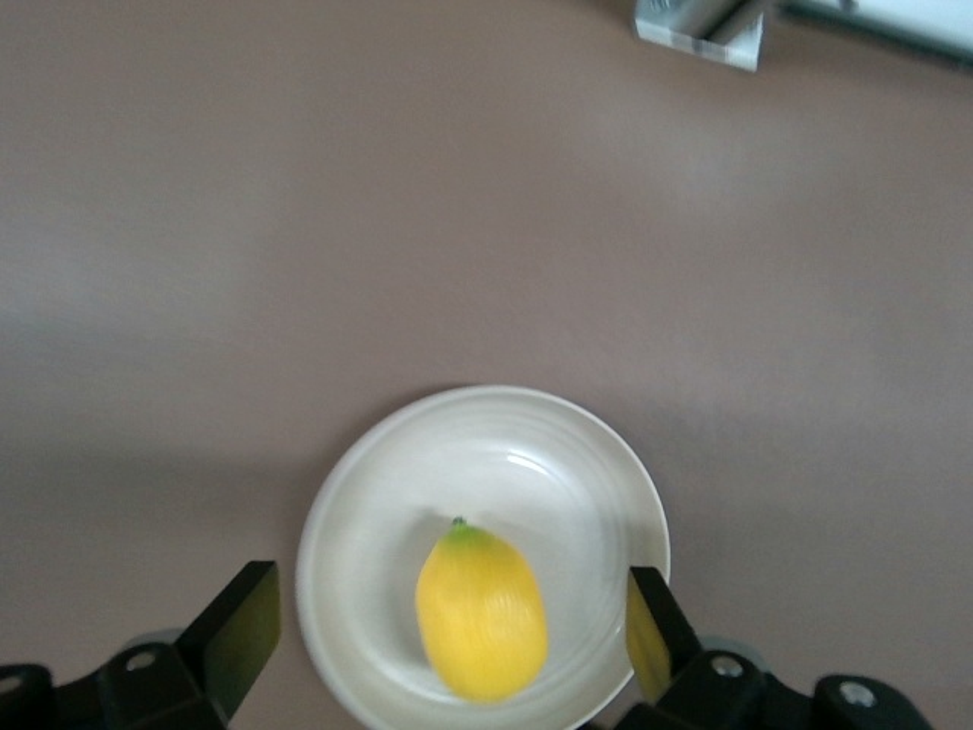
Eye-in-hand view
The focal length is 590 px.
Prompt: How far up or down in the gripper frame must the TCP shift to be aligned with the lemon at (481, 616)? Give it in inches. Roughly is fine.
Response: down by 2

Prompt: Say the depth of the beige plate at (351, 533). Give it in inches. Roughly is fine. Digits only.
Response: 12

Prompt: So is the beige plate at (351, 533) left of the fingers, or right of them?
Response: left

